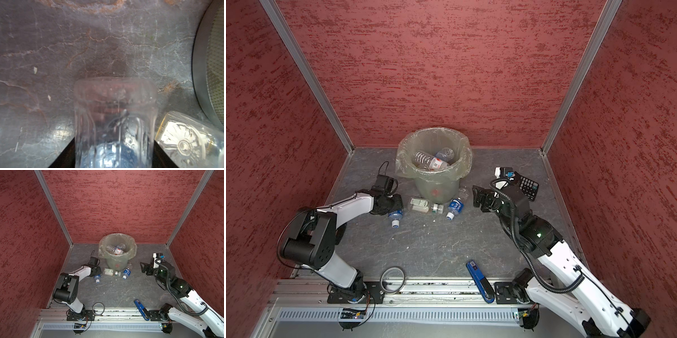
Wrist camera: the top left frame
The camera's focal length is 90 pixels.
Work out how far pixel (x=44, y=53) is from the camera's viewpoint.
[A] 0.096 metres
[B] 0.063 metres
[A]
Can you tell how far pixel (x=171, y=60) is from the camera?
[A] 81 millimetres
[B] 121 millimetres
[B]
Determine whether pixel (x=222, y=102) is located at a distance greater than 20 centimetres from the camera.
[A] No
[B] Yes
[A]
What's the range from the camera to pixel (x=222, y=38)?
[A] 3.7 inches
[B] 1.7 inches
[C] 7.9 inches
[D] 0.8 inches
[A]
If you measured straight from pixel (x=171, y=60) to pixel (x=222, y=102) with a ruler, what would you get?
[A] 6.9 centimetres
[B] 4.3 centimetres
[A]
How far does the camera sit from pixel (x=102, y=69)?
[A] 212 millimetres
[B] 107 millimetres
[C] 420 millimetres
[B]
